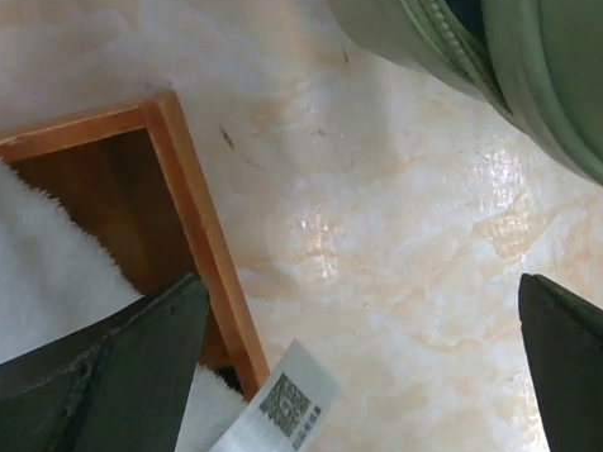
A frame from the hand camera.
far object point column 389, row 181 vs point column 53, row 267 = point column 389, row 181
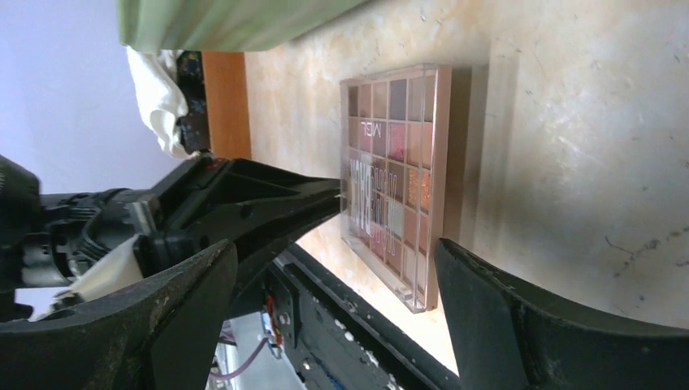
far object point column 394, row 285 vs point column 112, row 310 = point column 394, row 285
